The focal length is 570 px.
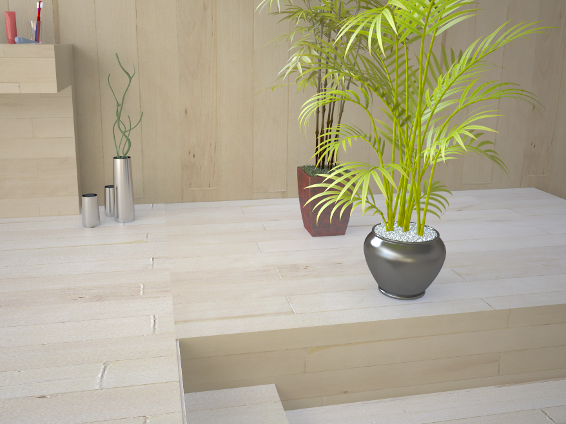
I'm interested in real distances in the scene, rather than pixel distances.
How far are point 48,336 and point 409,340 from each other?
1.04 metres

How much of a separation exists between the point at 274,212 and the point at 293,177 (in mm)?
303

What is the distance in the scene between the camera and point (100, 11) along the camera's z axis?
8.27ft

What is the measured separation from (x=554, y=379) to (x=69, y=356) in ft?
4.94

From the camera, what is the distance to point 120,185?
2485mm

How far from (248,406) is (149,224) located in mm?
1159

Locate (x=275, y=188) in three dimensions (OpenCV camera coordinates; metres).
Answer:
(-0.04, -0.12, 2.95)

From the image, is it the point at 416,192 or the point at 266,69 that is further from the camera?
the point at 266,69

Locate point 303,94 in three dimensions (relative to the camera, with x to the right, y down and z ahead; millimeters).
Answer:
(102, -592, 2841)

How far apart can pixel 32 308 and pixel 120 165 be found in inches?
34.8

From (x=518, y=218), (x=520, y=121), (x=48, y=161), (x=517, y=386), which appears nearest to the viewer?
(x=517, y=386)

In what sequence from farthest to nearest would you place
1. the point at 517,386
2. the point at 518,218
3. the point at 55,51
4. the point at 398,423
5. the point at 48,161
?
the point at 518,218 > the point at 48,161 > the point at 55,51 > the point at 517,386 > the point at 398,423

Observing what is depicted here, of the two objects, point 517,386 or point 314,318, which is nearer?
point 314,318

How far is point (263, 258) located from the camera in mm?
2158

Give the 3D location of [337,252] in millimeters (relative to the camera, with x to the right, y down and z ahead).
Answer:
(211, 155, 2239)

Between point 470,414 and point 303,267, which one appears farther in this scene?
point 303,267

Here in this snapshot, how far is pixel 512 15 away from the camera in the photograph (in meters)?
2.97

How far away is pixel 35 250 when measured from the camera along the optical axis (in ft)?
7.19

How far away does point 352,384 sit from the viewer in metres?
1.75

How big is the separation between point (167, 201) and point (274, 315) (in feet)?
4.26

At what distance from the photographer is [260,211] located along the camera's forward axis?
2.75 m

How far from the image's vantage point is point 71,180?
2.58 meters

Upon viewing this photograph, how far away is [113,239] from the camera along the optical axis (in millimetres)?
2329
